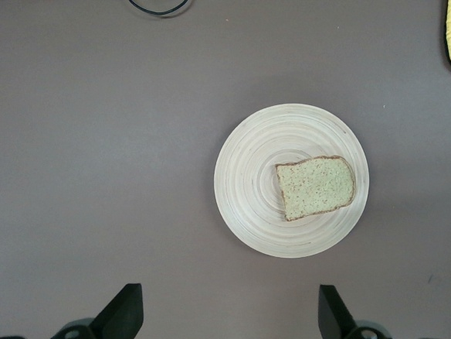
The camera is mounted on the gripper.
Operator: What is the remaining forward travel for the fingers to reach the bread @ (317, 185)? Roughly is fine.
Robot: 43cm
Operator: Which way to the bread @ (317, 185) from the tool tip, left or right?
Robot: right
